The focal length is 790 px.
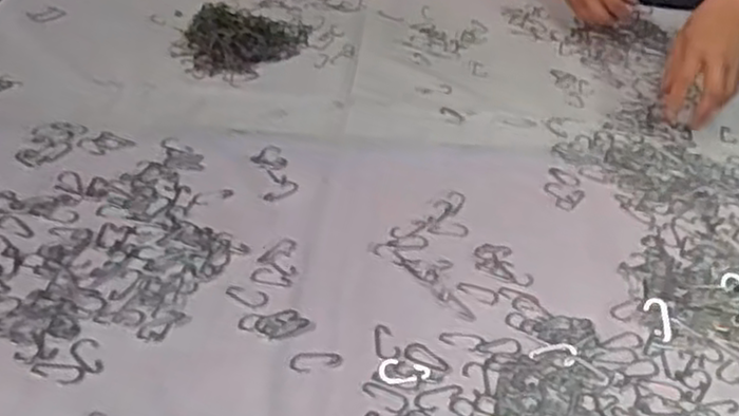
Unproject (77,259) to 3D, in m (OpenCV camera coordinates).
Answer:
(-0.236, 0.041, 0.690)

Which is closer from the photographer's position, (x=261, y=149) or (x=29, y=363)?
(x=29, y=363)

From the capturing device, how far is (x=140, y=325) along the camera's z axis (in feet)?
2.075

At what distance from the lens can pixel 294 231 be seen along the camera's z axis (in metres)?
0.716

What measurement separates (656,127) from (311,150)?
38.4 cm

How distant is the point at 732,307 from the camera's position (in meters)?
0.631

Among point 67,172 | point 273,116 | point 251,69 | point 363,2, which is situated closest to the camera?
point 67,172

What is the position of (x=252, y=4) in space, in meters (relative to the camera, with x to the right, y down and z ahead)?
(-0.155, -0.274, 1.084)

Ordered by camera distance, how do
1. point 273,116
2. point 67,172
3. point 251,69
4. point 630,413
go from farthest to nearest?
1. point 251,69
2. point 273,116
3. point 67,172
4. point 630,413

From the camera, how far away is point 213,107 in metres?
0.855

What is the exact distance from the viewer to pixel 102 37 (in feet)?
3.214

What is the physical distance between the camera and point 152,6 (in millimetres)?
1072

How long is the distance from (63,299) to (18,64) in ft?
1.292

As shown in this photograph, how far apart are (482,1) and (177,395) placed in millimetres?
740

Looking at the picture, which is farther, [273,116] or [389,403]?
[273,116]

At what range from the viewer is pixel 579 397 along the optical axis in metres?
0.572

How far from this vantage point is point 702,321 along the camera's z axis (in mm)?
627

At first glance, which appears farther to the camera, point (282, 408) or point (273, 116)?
point (273, 116)

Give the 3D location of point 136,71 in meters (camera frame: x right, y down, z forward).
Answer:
(-0.254, -0.152, 0.912)

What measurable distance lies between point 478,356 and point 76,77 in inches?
21.72

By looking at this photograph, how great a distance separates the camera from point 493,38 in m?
1.033

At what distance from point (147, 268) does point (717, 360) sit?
46.3cm

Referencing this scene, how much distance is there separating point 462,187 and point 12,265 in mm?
391
